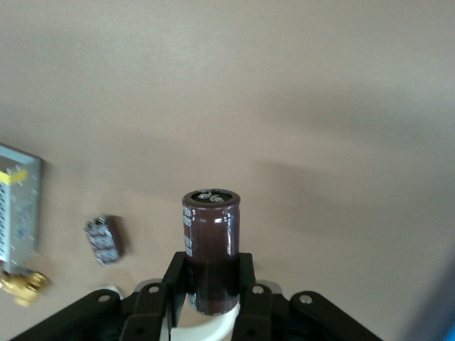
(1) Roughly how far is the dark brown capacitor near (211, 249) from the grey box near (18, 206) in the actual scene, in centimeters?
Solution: 25.8 centimetres.
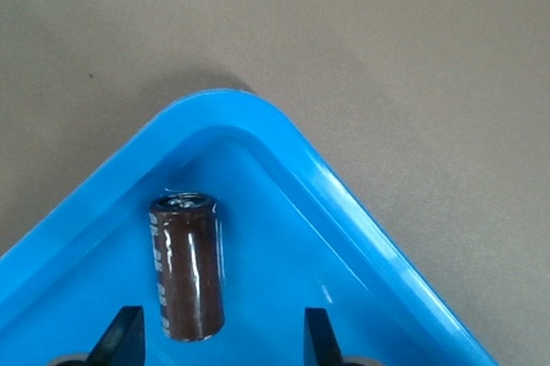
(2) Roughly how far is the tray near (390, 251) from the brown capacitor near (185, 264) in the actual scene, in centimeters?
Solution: 8.7 centimetres.
